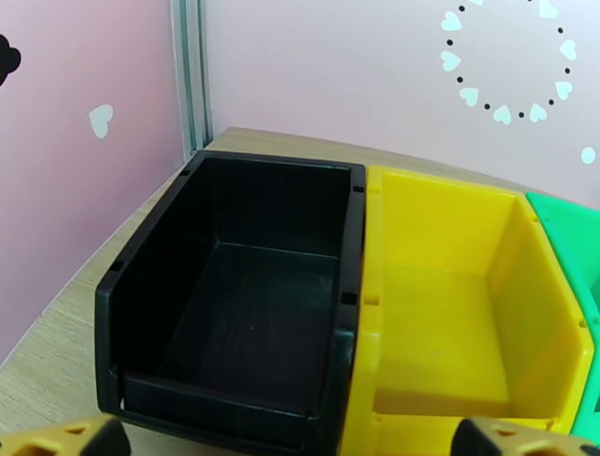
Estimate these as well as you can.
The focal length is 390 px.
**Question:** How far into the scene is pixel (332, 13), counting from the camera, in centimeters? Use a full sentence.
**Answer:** The depth of pixel (332, 13) is 37.9cm.

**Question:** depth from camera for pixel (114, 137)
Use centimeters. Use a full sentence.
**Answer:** The distance between the lens and pixel (114, 137) is 36.6cm.

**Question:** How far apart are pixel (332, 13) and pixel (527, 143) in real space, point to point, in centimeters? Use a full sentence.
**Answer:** The vector from pixel (332, 13) to pixel (527, 143) has a length of 27.1cm.

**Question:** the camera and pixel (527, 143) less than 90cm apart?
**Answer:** yes

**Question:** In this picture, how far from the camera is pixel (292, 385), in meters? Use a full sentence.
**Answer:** Measured from the camera, pixel (292, 385) is 0.208m away.

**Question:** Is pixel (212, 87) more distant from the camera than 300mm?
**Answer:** yes

